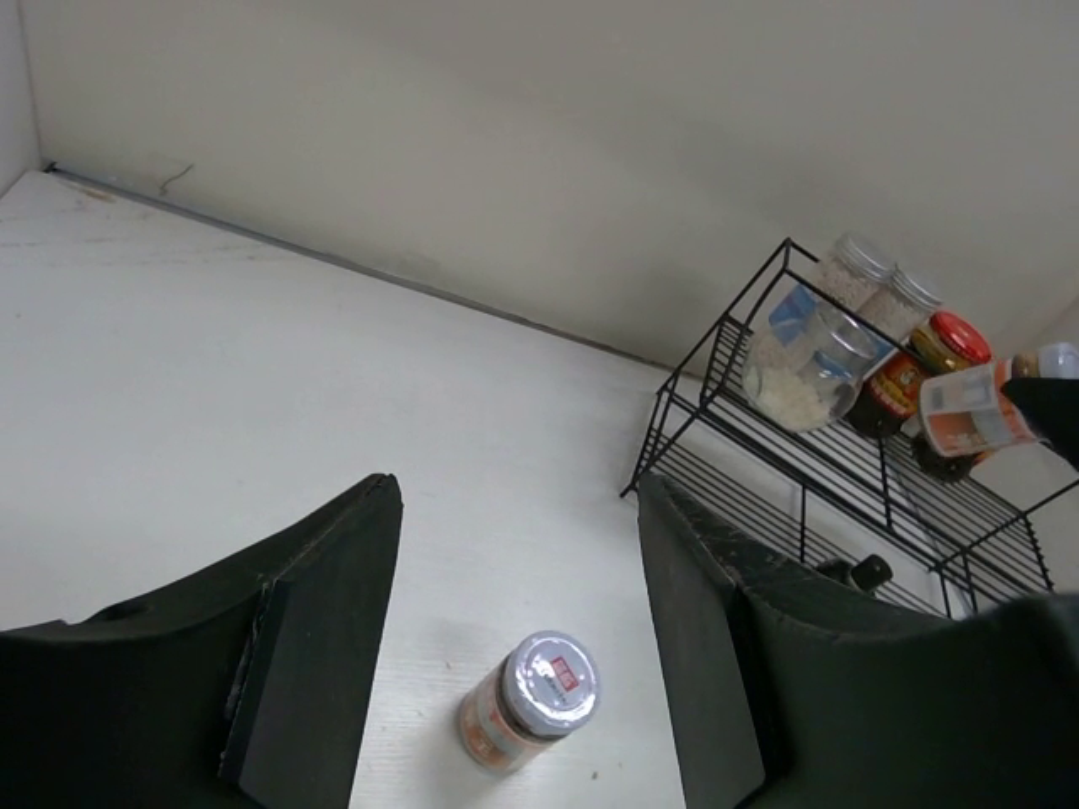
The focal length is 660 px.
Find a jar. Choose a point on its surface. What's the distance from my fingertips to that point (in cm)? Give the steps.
Where the fingertips would meet: pixel (518, 486), depth ≈ 14.9 cm
Jar: pixel (542, 695), depth ≈ 39.1 cm
Forward = object depth - fingertip depth = 39.1 - 14.9 = 24.2 cm
Right of the fingertips ≈ 0.4 cm
Down from the fingertips ≈ 15.1 cm
Straight-line distance = sqrt(forward^2 + right^2 + down^2) = sqrt(24.2^2 + 0.4^2 + 15.1^2) = 28.5 cm
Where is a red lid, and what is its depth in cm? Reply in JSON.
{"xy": [953, 329], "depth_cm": 61.9}
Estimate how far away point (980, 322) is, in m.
0.91
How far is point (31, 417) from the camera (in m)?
0.46
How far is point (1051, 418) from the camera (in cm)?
40.7
